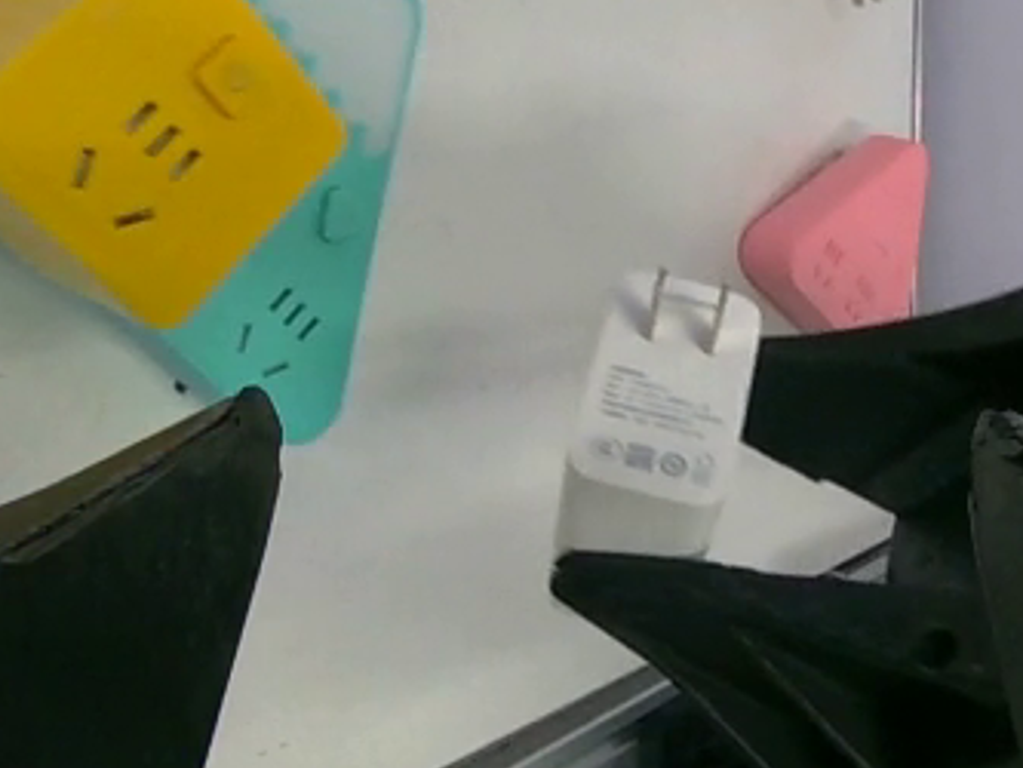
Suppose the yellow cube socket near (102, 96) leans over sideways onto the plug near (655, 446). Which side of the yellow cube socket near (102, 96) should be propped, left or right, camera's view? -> Right.
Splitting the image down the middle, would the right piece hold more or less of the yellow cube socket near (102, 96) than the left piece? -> Less.
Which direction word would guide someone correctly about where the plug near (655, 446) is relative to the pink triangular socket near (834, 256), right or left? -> Left.
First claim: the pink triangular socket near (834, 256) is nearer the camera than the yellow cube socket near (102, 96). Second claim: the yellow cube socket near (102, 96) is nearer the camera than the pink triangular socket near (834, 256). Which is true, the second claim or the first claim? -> The second claim.
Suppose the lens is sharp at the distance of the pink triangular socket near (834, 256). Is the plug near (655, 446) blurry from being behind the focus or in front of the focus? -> In front of the focus.
